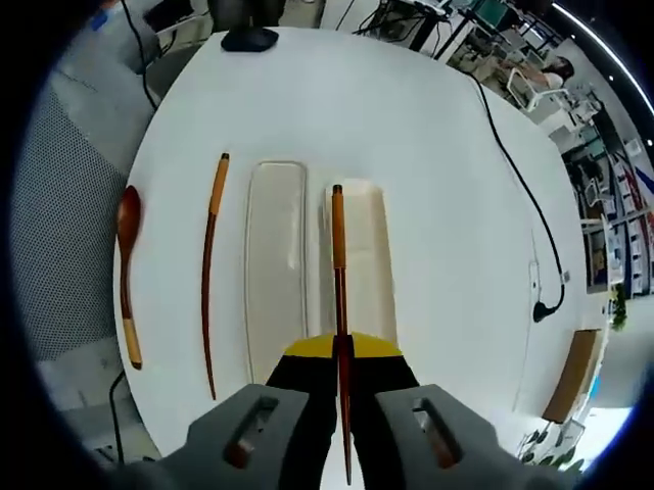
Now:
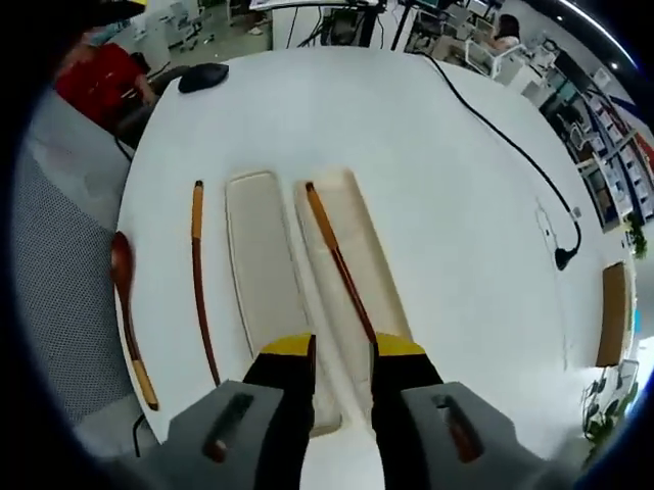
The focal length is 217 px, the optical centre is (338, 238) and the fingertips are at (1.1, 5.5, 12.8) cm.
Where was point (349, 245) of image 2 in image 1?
[359, 260]
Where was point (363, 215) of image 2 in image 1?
[379, 234]
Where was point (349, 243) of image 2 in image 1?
[360, 258]
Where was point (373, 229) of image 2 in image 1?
[388, 249]
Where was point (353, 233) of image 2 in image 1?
[365, 249]
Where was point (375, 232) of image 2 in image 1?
[386, 253]
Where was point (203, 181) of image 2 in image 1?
[230, 155]
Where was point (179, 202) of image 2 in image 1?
[199, 169]
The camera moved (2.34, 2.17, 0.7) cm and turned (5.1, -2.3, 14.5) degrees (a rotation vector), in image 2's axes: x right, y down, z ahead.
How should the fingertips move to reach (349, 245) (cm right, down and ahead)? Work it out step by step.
Same point in image 1: (359, 260)
Lens distortion: small
Corrected for the turn = (359, 260) rotated by (-5.1, 2.3, -14.5) degrees = (375, 272)
Parallax in y = 272 - 245 = 27 px
Pixels from centre = 272 - 238 = 34 px
Depth = (focal length × move down - pixels from centre × move ahead) / parallax = (217 × 2.17 - 34 × 0.7) / 27 = (470.89 - 23.8) / 27 = 447.09 / 27 = 16.6 cm
Right of the camera = (x - centre x) × depth / focal length = (349 - 338) × 16.6 / 217 = 0.8 cm
Down from the camera = (y - centre y) × depth / focal length = (245 - 238) × 16.6 / 217 = 0.5 cm
Offset = (right, down, depth) - fingertips = (0.8, 0.5, 16.6) - (1.1, 5.5, 12.8) = (-0.3, -5.0, 3.8) cm
Between the fingers? no
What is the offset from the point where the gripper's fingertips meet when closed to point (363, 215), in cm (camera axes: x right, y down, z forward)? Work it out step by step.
Same point in image 1: (379, 234)
Lens distortion: small
Corrected for the turn = (379, 234) rotated by (-5.1, 2.3, -14.5) degrees = (388, 242)
Parallax in y = 242 - 215 = 27 px
Pixels from centre = 242 - 238 = 4 px
Depth = (focal length × move down - pixels from centre × move ahead) / parallax = (217 × 2.17 - 4 × 0.7) / 27 = (470.89 - 2.8) / 27 = 468.09 / 27 = 17.3 cm
Right of the camera = (x - centre x) × depth / focal length = (363 - 338) × 17.3 / 217 = 2.0 cm
Down from the camera = (y - centre y) × depth / focal length = (215 - 238) × 17.3 / 217 = -1.8 cm
Offset = (right, down, depth) - fingertips = (2.0, -1.8, 17.3) - (1.1, 5.5, 12.8) = (0.9, -7.3, 4.5) cm
Between the fingers? no
